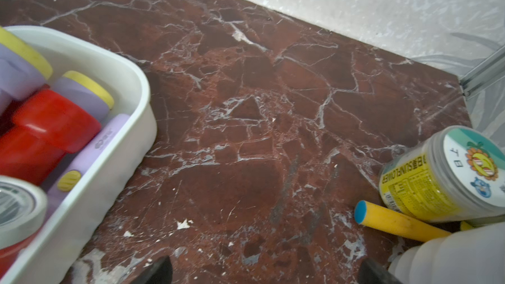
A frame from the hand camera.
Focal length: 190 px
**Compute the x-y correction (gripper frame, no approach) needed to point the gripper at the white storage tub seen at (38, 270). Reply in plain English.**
I'd say 154 millimetres to the left and 34 millimetres down.

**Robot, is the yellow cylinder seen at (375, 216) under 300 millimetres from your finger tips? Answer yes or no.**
yes

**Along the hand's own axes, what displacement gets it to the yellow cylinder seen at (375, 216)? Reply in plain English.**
The fingertips will meet the yellow cylinder seen at (375, 216) after a gripper-frame move of 122 millimetres to the right, 59 millimetres down and 98 millimetres forward.

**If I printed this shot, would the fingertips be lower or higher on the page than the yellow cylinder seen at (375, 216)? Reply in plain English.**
In the shot, the fingertips appear lower than the yellow cylinder seen at (375, 216).

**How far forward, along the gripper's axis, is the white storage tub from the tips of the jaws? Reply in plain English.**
19 millimetres or so.

